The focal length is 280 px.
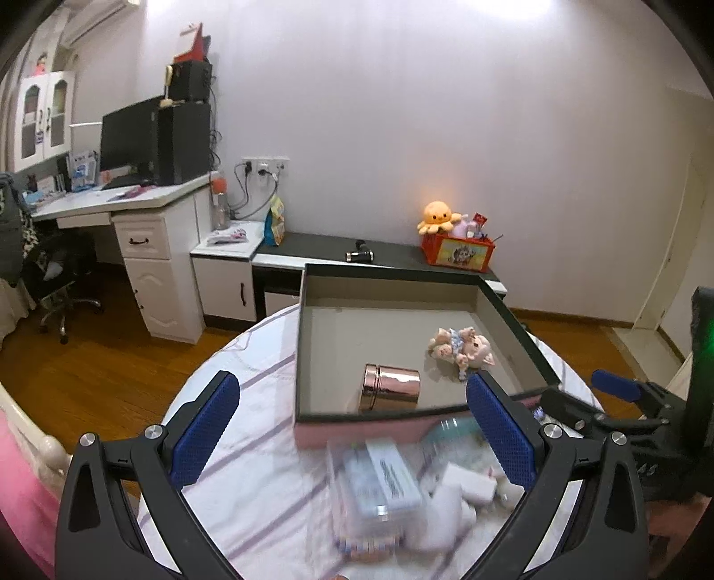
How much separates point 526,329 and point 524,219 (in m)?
0.752

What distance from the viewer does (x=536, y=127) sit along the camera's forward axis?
1039 mm

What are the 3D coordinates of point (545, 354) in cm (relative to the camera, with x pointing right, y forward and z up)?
(30.9, 34.8, -9.6)

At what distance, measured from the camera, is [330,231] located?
142.1cm

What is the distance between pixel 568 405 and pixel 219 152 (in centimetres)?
155.0

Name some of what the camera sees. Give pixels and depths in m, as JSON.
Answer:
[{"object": "tray", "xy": [513, 321], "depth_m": 0.323}, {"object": "striped cloth", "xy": [259, 451], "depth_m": 0.204}, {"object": "white labelled pack", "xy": [384, 480], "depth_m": 0.158}]

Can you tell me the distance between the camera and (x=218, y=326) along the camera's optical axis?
1300 mm

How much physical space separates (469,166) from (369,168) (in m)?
0.519

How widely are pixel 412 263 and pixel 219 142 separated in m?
1.157

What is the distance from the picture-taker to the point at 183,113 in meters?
0.807

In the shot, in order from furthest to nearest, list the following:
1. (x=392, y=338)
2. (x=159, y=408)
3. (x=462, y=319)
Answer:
1. (x=159, y=408)
2. (x=462, y=319)
3. (x=392, y=338)

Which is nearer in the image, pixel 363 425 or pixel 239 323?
pixel 363 425

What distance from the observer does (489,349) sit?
299mm

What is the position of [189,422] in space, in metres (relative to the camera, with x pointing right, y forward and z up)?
(-0.050, 0.069, -0.041)

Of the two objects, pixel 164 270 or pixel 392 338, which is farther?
pixel 164 270

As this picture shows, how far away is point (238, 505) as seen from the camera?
0.513 ft

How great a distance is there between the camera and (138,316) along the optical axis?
1250 mm

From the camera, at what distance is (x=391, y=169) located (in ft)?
4.077
